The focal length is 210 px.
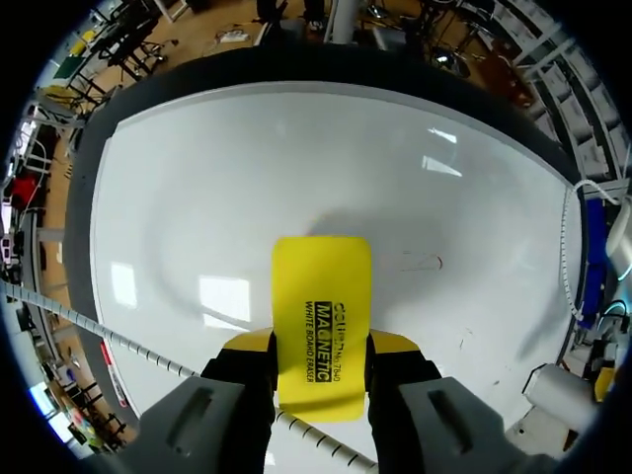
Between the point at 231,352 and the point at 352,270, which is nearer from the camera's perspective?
the point at 231,352

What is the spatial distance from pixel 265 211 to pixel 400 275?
4.57 inches

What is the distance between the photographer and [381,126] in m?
0.154

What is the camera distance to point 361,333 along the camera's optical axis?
9.9 centimetres

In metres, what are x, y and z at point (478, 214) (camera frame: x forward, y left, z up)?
(0.157, -0.151, 0.026)

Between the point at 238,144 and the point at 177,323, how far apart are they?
6.74 inches

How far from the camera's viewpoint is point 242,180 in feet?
0.498

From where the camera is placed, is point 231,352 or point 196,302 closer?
point 231,352

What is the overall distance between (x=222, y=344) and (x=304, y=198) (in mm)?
143

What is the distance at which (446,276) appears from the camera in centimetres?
15.7

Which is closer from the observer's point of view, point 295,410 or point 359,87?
point 295,410

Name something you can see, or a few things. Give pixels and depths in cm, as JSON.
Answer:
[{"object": "eraser", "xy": [322, 295], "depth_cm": 10.1}]

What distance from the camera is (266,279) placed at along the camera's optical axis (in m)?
0.153

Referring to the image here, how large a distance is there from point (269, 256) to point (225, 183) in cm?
7.0

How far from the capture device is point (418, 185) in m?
0.155

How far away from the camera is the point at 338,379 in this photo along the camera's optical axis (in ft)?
0.309

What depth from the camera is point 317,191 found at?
0.153 meters

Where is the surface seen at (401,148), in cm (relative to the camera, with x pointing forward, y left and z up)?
(15.4, -6.8, 7.9)
